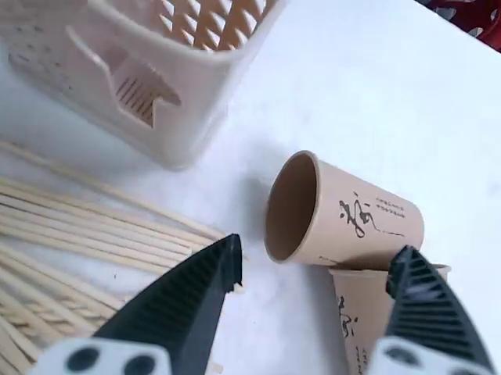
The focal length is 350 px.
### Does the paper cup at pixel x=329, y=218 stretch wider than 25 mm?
yes

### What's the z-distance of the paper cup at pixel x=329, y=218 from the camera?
about 190 mm

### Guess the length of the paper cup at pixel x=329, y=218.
about 100 mm

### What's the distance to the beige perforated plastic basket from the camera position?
about 269 mm

